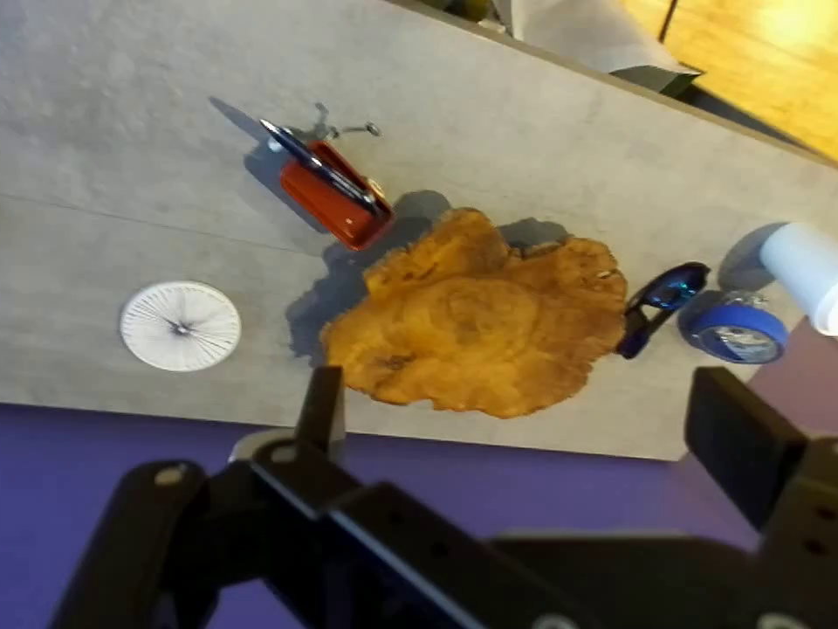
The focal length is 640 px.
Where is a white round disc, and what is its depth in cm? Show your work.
Pixel: (180, 320)
Edges: (120, 326), (240, 326)
Size in the image = 240 - 120 = 120 px
Real size ≈ 10.6 cm
Distance = focal length × real size / size in the image = 640 × 10.6 / 120 = 56.5 cm
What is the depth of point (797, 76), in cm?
167.2
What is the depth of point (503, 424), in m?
0.80
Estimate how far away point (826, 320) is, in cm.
63.4
